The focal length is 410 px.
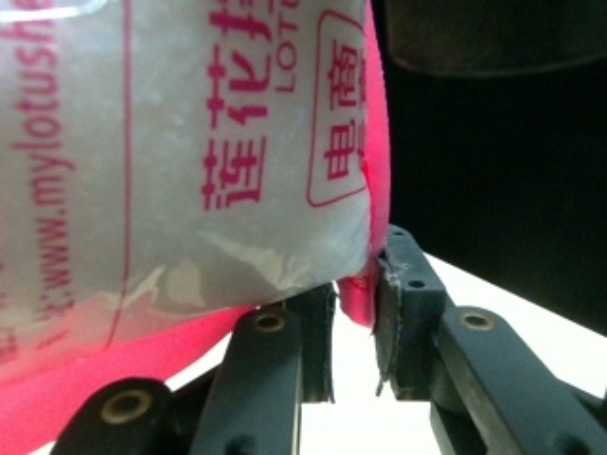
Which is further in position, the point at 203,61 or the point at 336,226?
the point at 336,226

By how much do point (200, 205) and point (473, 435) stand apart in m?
0.057

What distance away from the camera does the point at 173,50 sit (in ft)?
0.170

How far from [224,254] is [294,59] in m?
0.033

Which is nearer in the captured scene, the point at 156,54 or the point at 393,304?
the point at 156,54

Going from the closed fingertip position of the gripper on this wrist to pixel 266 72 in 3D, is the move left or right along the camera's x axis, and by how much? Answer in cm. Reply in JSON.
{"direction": "left", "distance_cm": 1.8}

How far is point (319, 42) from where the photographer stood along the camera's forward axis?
6.2cm

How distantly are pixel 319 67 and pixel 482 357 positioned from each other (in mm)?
50

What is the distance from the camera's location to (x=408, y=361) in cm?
7.8

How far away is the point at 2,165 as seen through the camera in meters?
0.049

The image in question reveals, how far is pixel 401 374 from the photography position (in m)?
0.079

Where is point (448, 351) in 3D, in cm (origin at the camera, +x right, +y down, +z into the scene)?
(2.4, 2.1, 6.8)

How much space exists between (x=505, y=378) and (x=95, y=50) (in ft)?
0.221

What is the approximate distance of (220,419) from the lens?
0.170 feet

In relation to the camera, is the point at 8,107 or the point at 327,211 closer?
the point at 8,107

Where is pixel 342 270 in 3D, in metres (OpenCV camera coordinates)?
(0.008, 0.009, 0.084)

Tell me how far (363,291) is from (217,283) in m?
0.034

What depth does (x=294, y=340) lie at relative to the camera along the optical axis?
0.222ft

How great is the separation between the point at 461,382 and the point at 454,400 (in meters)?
0.010

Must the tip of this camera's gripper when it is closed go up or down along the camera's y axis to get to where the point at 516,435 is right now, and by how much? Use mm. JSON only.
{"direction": "down", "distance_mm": 17}

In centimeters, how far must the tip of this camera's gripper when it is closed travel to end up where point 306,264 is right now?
3.6

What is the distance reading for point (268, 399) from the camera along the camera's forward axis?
5.5 cm

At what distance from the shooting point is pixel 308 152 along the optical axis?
68 millimetres

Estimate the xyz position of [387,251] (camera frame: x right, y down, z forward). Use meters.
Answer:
(0.019, 0.005, 0.092)

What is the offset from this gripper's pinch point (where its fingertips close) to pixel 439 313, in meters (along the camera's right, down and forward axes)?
(0.013, 0.009, -0.037)
